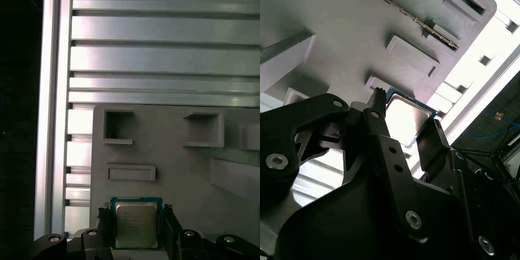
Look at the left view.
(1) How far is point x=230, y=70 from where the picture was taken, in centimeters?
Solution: 27.1 cm
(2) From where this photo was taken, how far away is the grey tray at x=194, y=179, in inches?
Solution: 10.1 in
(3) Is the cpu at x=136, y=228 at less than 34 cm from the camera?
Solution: yes
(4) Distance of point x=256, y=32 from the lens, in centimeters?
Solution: 27.4 cm
